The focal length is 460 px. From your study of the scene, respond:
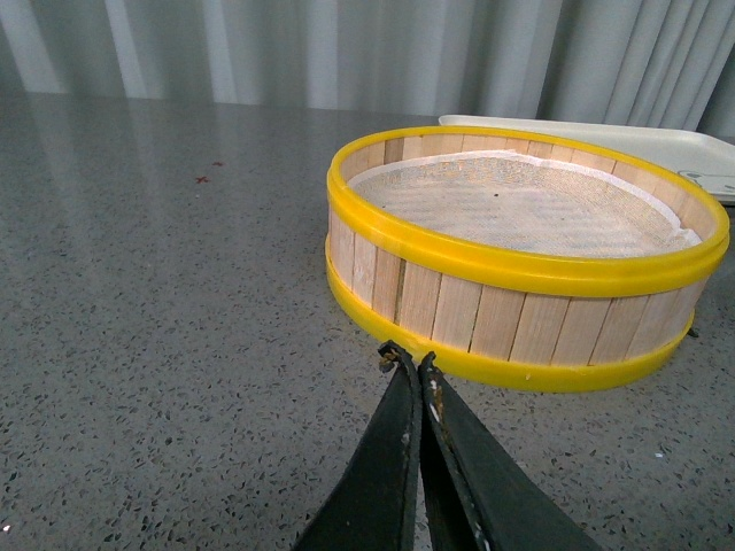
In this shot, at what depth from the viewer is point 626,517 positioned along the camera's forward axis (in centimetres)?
15.7

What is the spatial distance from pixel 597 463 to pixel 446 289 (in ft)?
0.292

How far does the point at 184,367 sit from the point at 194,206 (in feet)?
0.640

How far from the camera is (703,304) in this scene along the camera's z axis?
0.278 metres

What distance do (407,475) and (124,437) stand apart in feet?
0.488

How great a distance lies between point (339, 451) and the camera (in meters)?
0.173

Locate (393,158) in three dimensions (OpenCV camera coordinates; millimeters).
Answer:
(19, -91, 337)

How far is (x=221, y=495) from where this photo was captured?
156mm

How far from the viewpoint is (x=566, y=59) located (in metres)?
0.681

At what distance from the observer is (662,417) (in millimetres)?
198

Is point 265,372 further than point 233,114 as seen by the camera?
No

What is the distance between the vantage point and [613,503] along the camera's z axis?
16.1cm

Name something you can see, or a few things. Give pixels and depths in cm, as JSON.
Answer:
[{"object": "steamer basket", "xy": [517, 258], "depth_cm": 17.7}]

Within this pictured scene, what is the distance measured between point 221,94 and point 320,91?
157mm

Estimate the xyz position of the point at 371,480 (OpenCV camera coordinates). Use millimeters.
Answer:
(1, 28, 65)

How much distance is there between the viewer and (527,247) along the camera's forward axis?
0.874 feet

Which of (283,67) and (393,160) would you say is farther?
(283,67)

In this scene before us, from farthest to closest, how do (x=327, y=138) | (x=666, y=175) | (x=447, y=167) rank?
(x=327, y=138)
(x=447, y=167)
(x=666, y=175)
